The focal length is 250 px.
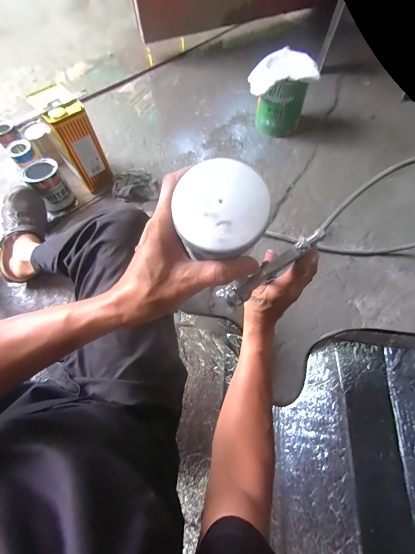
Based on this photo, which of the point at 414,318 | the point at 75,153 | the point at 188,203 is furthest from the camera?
the point at 75,153

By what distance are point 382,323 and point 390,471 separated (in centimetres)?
30.2

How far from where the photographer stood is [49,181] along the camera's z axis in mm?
715

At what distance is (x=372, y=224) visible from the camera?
74.4cm

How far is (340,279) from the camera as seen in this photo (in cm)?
68.0

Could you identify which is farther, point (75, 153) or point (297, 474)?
point (75, 153)

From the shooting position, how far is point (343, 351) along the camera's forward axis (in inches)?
22.14

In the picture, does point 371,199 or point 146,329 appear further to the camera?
point 371,199

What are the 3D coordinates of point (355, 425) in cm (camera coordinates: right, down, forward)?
(29.3, 29.5, 50.1)

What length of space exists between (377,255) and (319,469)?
1.805ft

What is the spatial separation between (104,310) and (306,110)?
1.176m

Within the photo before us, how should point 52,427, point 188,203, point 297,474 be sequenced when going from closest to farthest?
point 188,203 → point 52,427 → point 297,474

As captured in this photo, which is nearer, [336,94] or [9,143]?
[9,143]

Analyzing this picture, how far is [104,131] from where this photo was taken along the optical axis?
1039 mm

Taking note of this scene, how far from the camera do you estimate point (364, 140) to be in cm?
91.8

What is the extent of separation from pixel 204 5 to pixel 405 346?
175.0 centimetres

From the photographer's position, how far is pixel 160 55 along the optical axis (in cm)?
122.9

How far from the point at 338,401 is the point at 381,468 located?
0.138m

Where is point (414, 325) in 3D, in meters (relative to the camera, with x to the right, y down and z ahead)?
(0.502, 0.117, 0.613)

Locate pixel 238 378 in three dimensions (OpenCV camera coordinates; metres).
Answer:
(0.048, 0.155, 0.386)

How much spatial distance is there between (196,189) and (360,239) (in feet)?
2.286

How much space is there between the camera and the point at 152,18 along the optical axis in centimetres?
126.1

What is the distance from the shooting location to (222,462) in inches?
13.53
